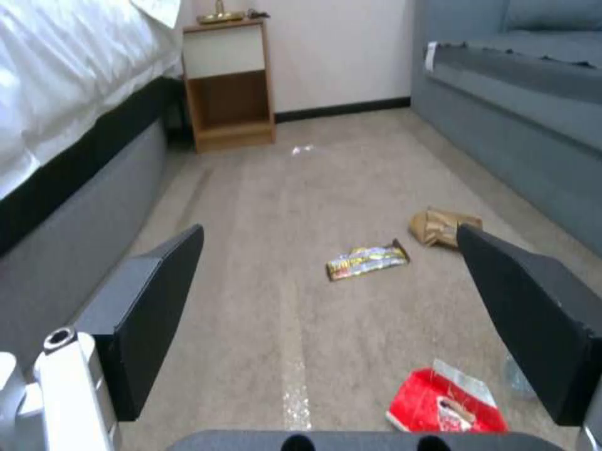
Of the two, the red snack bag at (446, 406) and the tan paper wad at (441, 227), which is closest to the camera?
the red snack bag
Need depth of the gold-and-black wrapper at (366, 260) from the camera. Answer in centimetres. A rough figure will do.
around 76 centimetres
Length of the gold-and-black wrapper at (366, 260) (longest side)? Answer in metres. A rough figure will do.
around 0.20 metres
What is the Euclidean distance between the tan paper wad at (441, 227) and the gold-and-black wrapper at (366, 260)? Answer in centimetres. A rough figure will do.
around 21 centimetres
